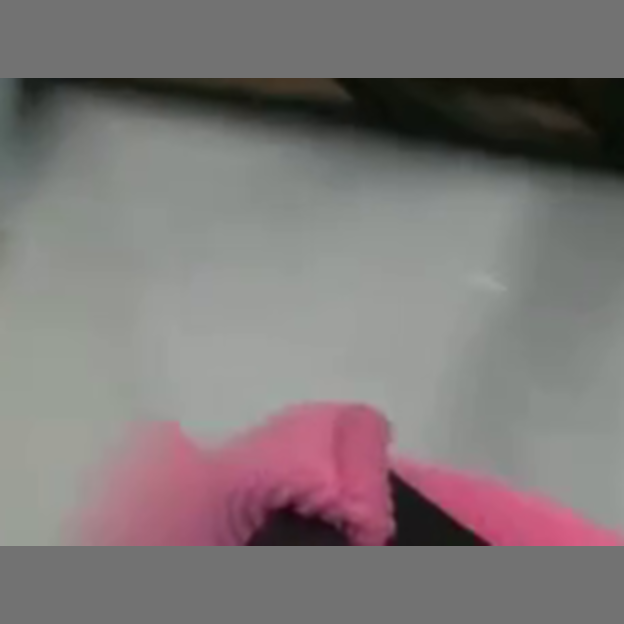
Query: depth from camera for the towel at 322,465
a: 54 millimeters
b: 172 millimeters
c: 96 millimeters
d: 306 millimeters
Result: c
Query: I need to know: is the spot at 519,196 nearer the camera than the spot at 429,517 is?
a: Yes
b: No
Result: b
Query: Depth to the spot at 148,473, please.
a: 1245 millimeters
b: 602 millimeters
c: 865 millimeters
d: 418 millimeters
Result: d
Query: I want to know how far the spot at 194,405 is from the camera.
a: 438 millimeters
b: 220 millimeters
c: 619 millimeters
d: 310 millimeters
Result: a
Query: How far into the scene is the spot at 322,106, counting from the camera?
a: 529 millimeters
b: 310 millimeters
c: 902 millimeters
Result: a
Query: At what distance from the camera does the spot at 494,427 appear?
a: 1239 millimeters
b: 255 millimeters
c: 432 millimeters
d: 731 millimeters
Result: c
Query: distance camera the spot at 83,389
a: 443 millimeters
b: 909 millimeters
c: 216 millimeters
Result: a
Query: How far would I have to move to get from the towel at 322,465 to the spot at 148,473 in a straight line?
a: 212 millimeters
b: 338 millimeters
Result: b
